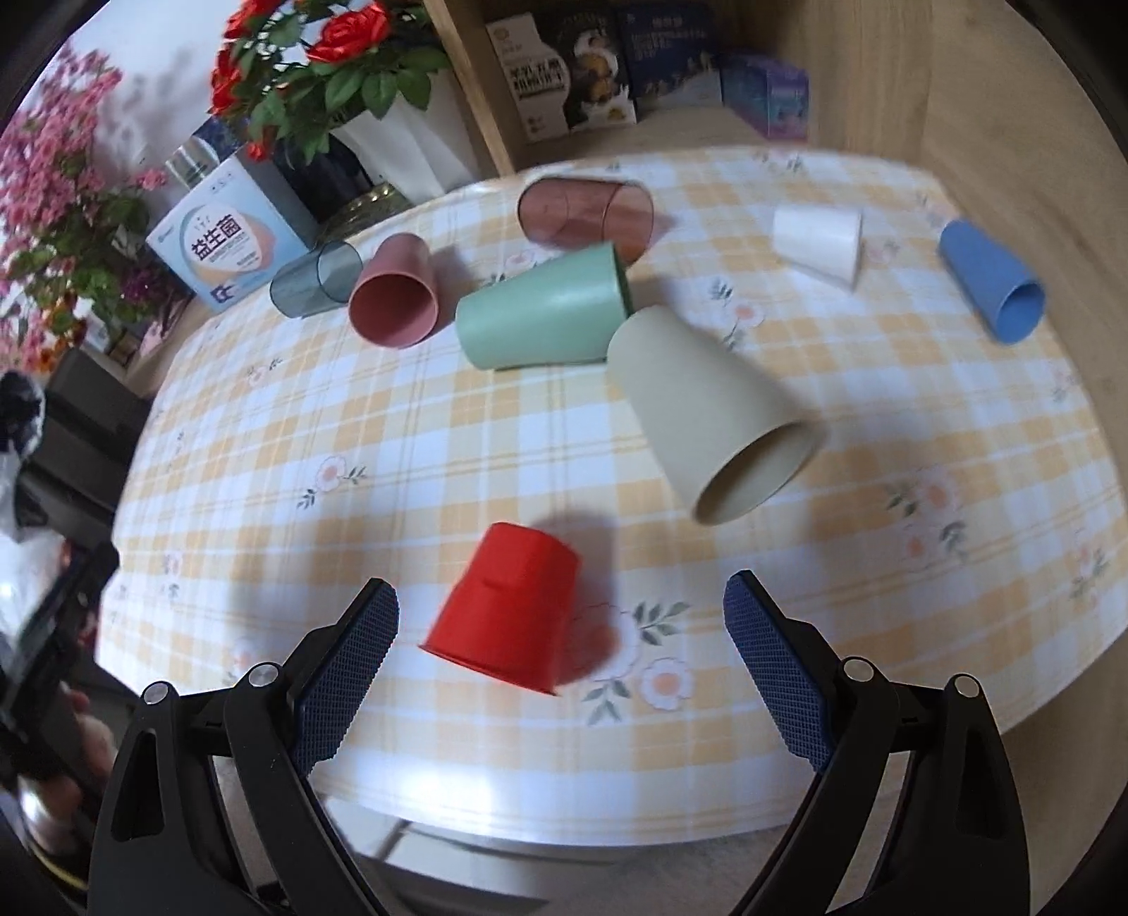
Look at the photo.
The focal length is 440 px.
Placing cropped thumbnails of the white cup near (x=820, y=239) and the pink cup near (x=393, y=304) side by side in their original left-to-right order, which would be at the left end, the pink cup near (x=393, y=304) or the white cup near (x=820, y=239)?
The pink cup
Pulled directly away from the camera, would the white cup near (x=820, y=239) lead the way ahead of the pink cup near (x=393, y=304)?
No
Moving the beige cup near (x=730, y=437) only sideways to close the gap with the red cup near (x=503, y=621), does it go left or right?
Left
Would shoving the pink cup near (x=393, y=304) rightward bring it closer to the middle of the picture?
Yes
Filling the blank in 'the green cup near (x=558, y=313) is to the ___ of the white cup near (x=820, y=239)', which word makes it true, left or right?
Left
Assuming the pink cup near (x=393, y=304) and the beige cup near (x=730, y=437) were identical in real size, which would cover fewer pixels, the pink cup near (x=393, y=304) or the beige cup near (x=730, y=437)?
The pink cup
